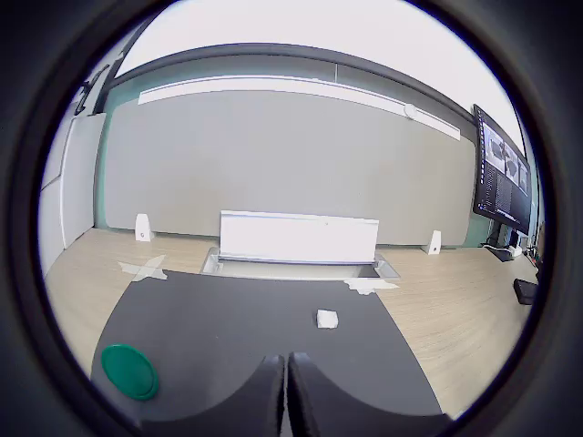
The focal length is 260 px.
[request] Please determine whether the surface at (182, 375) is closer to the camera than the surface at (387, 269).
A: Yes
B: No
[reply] A
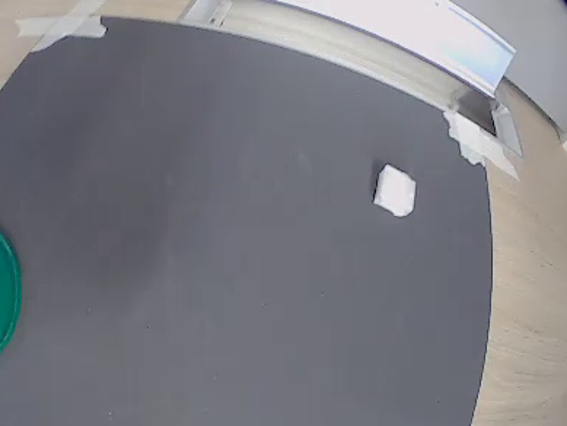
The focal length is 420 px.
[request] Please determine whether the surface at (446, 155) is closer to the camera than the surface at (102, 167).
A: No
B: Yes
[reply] A
